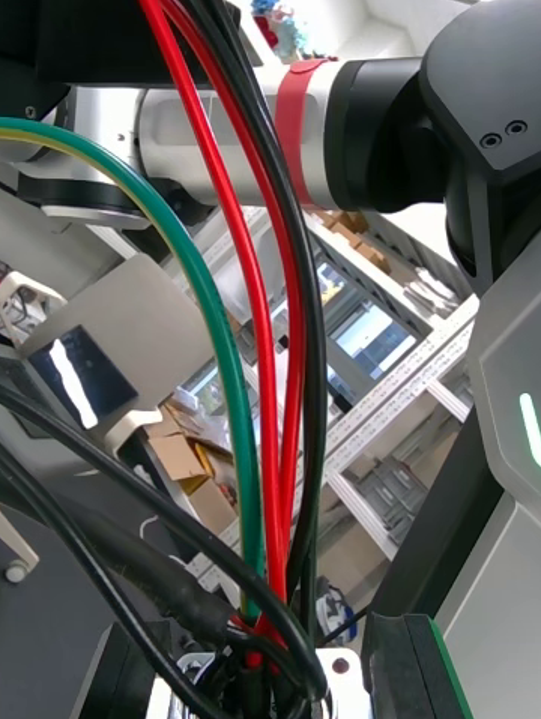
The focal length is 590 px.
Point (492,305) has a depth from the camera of 23.4 cm.
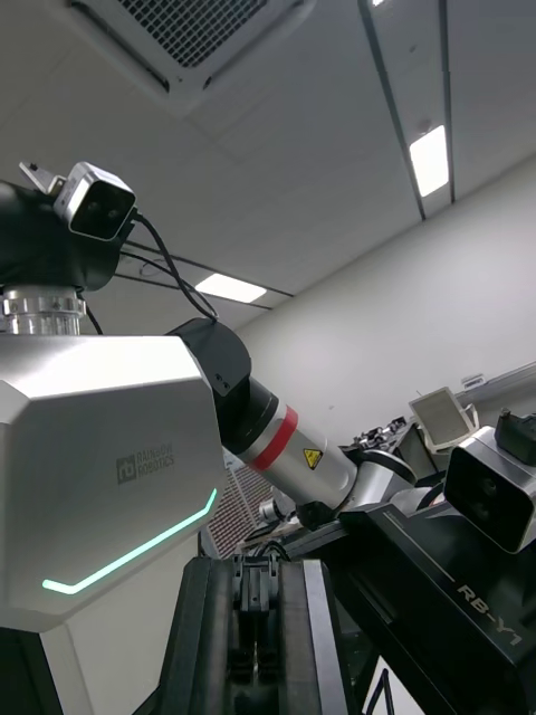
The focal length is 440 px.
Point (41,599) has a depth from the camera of 22.3 cm.
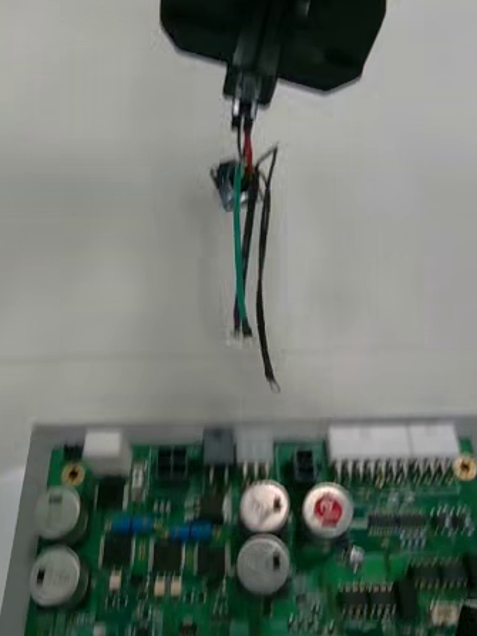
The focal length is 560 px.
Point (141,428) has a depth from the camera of 22.8 cm.
